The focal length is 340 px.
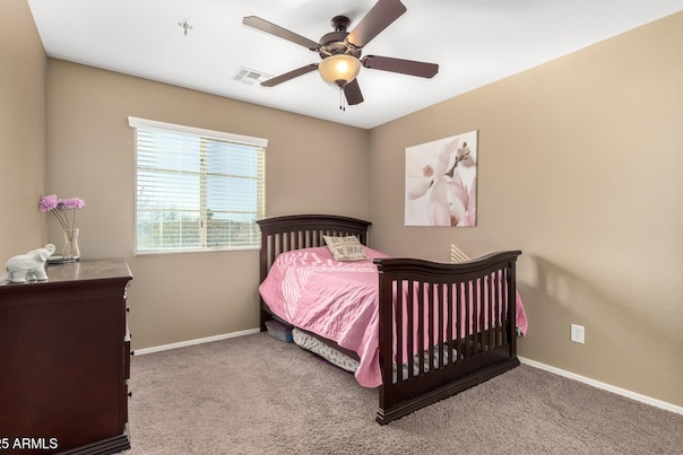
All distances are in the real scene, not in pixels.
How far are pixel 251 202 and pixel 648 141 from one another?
132 inches

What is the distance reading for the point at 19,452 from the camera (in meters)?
1.51

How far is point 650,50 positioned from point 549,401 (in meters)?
2.43

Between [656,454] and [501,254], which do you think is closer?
[656,454]

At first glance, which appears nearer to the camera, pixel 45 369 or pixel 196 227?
pixel 45 369

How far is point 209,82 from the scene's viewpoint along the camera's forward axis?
3.14m

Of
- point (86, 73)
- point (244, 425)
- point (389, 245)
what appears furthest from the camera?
point (389, 245)

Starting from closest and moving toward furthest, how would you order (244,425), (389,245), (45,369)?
(45,369), (244,425), (389,245)

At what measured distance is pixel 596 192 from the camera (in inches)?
97.5

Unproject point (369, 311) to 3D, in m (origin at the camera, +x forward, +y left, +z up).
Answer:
(2.16, -0.18, -0.53)

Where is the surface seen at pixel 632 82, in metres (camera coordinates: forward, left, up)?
(2.31, -2.00, 0.99)

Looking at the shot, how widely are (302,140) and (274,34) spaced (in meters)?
2.19

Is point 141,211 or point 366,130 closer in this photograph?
point 141,211

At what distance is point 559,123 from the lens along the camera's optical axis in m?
2.68

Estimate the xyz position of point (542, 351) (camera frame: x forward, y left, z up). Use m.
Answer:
(2.79, -1.65, -1.02)

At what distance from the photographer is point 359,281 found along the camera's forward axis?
2.45 metres

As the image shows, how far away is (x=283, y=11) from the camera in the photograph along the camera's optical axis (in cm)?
208

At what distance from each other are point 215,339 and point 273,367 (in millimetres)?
968

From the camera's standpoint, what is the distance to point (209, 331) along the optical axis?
11.1ft

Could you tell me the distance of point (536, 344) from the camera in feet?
9.27

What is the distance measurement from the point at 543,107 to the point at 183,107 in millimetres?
3236

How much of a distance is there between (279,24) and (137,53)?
1249mm

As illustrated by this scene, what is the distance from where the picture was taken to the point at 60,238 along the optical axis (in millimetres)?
2694
